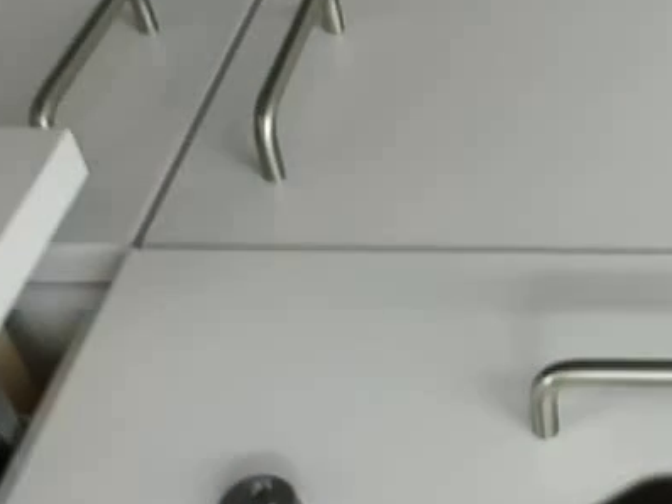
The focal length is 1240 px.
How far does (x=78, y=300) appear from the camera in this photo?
1.558 feet

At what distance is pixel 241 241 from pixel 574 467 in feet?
0.534

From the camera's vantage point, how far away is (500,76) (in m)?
0.534

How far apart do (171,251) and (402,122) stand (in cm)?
10.7

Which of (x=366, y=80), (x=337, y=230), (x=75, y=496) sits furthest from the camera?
(x=366, y=80)

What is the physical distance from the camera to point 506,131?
50.4 cm

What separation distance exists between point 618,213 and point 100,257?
188 millimetres

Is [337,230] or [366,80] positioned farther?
[366,80]

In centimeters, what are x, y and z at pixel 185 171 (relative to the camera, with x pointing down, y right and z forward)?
(-3.1, -5.6, 51.5)

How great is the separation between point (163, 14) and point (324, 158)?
5.55 inches

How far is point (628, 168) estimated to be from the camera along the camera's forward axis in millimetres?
473

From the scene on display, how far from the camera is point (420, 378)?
41.2cm

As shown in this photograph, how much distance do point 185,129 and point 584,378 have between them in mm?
224

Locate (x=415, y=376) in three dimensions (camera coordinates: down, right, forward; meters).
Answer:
(0.041, 0.026, 0.412)

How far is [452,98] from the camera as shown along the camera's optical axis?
526 mm

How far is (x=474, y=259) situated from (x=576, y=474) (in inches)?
4.08

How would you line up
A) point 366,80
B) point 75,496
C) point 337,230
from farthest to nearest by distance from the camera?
point 366,80, point 337,230, point 75,496

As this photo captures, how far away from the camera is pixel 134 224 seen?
1.611ft

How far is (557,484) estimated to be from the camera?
372mm

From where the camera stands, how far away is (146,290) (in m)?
0.466

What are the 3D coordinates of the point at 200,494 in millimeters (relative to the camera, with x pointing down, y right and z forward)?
(74, -39, 393)

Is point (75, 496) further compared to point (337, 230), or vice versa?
point (337, 230)
